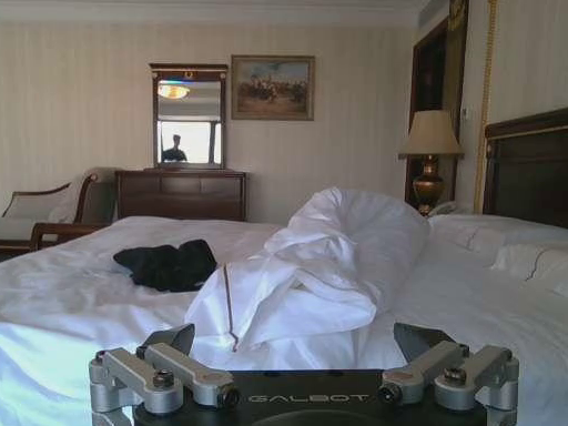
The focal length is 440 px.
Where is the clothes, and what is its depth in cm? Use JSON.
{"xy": [168, 265], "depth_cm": 114.0}
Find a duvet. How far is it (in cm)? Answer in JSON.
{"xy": [325, 261], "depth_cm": 74.3}
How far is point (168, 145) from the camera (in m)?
4.27
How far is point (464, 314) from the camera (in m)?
1.02
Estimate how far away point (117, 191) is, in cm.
396.4
